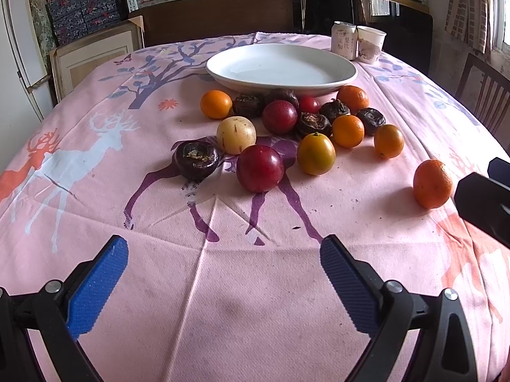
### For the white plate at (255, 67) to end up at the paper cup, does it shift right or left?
right

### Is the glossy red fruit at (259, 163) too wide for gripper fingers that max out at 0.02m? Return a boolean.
true

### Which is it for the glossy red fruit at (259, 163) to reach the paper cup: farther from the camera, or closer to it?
farther

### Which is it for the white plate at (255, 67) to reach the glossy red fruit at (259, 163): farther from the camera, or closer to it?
closer

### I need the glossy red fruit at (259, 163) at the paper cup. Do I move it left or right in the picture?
right

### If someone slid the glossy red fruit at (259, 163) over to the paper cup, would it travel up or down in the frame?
up

